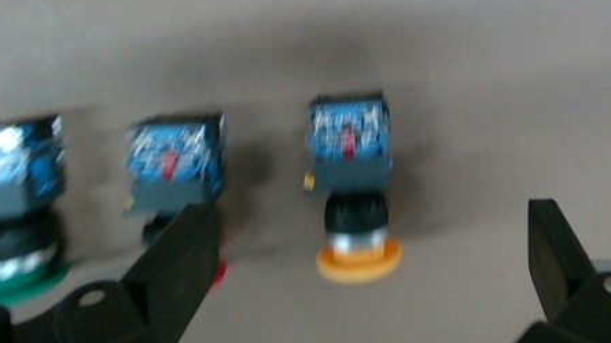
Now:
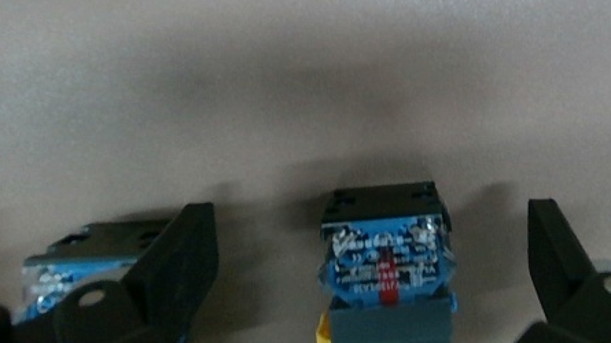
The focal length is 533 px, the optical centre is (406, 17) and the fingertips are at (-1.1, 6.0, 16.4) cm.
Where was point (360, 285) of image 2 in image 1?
[331, 146]
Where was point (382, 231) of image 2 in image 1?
[345, 112]
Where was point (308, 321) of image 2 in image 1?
[299, 177]
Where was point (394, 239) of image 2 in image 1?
[352, 118]
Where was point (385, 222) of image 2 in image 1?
[347, 107]
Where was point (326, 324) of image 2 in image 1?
[311, 170]
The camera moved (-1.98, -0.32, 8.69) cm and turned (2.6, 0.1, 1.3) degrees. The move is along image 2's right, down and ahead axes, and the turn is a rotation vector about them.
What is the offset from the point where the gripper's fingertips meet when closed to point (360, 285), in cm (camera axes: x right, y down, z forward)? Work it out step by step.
Match in image 1: (331, 146)
Lens distortion: small
Corrected for the turn = (331, 146) rotated by (-2.6, -0.1, -1.3) degrees = (332, 174)
Shift in y = 174 - 285 = -111 px
Pixels from centre = 174 - 17 = 157 px
Depth = (focal length × move down - pixels from centre × move ahead) / shift = (533 × (-0.32) - 157 × 8.69) / (-111) = (-170.56 - 1364.33) / (-111) = -1534.89 / (-111) = 13.8 cm
Right of the camera = (x - centre x) × depth / focal length = (360 - 406) × 13.8 / 533 = -1.2 cm
Down from the camera = (y - centre y) × depth / focal length = (285 - 17) × 13.8 / 533 = 6.9 cm
From the fingertips = (right, down, depth) - fingertips = (-1.2, 6.9, 13.8) - (-1.1, 6.0, 16.4) = (-0.1, 0.9, -2.6) cm
Is that point where the fingertips would close? maybe
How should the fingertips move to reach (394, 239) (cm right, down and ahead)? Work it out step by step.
Match in image 1: (352, 118)
Lens distortion: small
Corrected for the turn = (352, 118) rotated by (-2.6, -0.1, -1.3) degrees = (353, 145)
Shift in y = 145 - 239 = -94 px
Pixels from centre = 145 - 17 = 128 px
Depth = (focal length × move down - pixels from centre × move ahead) / shift = (533 × (-0.32) - 128 × 8.69) / (-94) = (-170.56 - 1112.32) / (-94) = -1282.88 / (-94) = 13.6 cm
Right of the camera = (x - centre x) × depth / focal length = (394 - 406) × 13.6 / 533 = -0.3 cm
Down from the camera = (y - centre y) × depth / focal length = (239 - 17) × 13.6 / 533 = 5.7 cm
From the fingertips = (right, down, depth) - fingertips = (-0.3, 5.7, 13.6) - (-1.1, 6.0, 16.4) = (0.8, -0.3, -2.8) cm
Is that point where the fingertips would close? maybe
